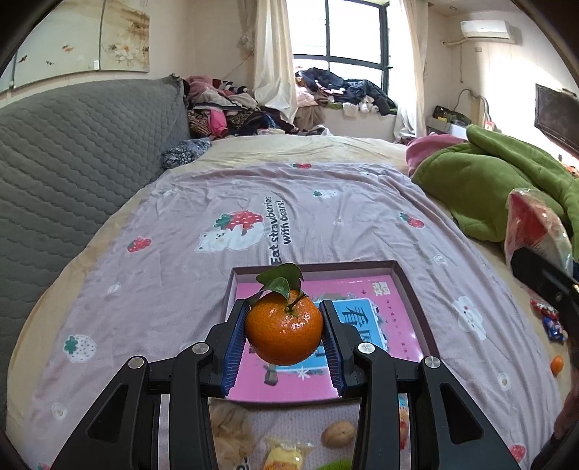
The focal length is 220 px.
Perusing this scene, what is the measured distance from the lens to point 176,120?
115.2cm

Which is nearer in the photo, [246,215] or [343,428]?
[343,428]

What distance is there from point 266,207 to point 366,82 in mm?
2799

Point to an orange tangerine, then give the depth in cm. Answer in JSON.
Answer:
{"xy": [284, 332], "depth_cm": 9.2}

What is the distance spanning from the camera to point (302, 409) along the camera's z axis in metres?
0.22

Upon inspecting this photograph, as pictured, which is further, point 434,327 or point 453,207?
point 453,207

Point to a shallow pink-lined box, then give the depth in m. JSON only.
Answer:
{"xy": [393, 313], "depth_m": 0.324}

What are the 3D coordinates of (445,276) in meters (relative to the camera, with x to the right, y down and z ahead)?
(0.329, 0.058, 0.374)

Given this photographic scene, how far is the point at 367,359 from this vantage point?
70 mm

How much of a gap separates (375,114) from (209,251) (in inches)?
108.64

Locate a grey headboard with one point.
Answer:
[72, 152]

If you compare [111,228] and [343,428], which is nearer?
[343,428]

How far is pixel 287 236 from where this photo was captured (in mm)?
486

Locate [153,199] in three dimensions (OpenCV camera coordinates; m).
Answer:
(-0.445, -0.164, 0.647)

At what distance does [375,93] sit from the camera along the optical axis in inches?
83.23

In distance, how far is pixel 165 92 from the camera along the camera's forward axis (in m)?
1.03

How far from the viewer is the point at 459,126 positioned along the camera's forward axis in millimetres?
1771

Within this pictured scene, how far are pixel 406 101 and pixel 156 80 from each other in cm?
270.3

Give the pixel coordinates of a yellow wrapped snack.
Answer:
(284, 455)

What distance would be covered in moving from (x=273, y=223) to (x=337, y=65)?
319.5 centimetres

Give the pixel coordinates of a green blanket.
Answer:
(481, 180)

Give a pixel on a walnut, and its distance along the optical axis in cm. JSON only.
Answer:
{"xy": [338, 434], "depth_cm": 17.3}

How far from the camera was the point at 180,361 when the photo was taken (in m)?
0.07
